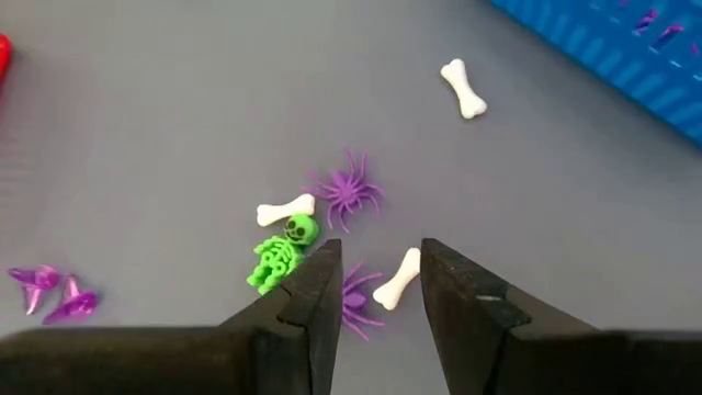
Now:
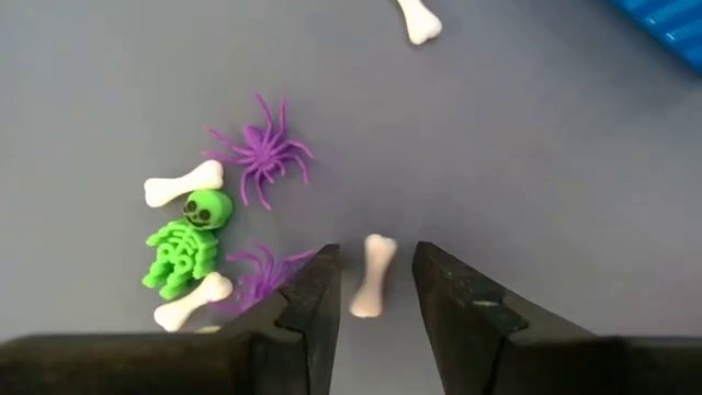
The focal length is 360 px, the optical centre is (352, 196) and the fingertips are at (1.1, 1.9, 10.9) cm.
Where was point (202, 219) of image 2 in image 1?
[298, 235]
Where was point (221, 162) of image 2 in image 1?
[314, 196]
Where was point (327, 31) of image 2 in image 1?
[400, 107]
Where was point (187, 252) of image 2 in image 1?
[283, 260]
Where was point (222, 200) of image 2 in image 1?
[313, 223]
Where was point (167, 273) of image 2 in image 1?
[266, 275]
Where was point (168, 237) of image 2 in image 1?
[270, 247]
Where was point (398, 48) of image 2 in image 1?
[452, 121]
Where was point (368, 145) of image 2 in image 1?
[426, 190]
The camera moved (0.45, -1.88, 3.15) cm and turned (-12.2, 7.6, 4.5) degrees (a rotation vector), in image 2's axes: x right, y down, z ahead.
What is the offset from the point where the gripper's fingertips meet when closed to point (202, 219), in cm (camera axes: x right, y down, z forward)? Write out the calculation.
Same point in image 1: (298, 235)
Lens distortion: small
Without the rotation = (298, 235) rotated by (12.2, -7.6, -4.5) degrees = (248, 164)
Parallax in y = 164 − 219 = -55 px
Pixels from centre = 164 − 196 = -32 px
Depth = (focal length × move down − pixels from centre × move ahead) ÷ parallax = (360 × (-1.88) − (-32) × 3.15) ÷ (-55) = (-676.8 − (-100.8)) ÷ (-55) = -576 ÷ (-55) = 10.5 cm
Right of the camera = (x − centre x) × depth ÷ focal length = (202 − 352) × 10.5 ÷ 360 = -4.4 cm
Down from the camera = (y − centre y) × depth ÷ focal length = (219 − 196) × 10.5 ÷ 360 = 0.7 cm
Offset = (right, down, depth) − fingertips = (-4.4, 0.7, 10.5) − (1.1, 1.9, 10.9) = (-5.5, -1.2, -0.4) cm
Between the fingers? no
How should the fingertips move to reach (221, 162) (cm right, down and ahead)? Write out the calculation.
Same point in image 1: (314, 196)
Lens distortion: small
Without the rotation = (314, 196) rotated by (12.2, -7.6, -4.5) degrees = (260, 122)
Parallax in y = 122 − 162 = -40 px
Pixels from centre = 122 − 196 = -74 px
Depth = (focal length × move down − pixels from centre × move ahead) ÷ parallax = (360 × (-1.88) − (-74) × 3.15) ÷ (-40) = (-676.8 − (-233.1)) ÷ (-40) = -443.7 ÷ (-40) = 11.1 cm
Right of the camera = (x − centre x) × depth ÷ focal length = (221 − 352) × 11.1 ÷ 360 = -4.0 cm
Down from the camera = (y − centre y) × depth ÷ focal length = (162 − 196) × 11.1 ÷ 360 = -1.0 cm
Offset = (right, down, depth) − fingertips = (-4.0, -1.0, 11.1) − (1.1, 1.9, 10.9) = (-5.1, -2.9, 0.2) cm
Between the fingers? no
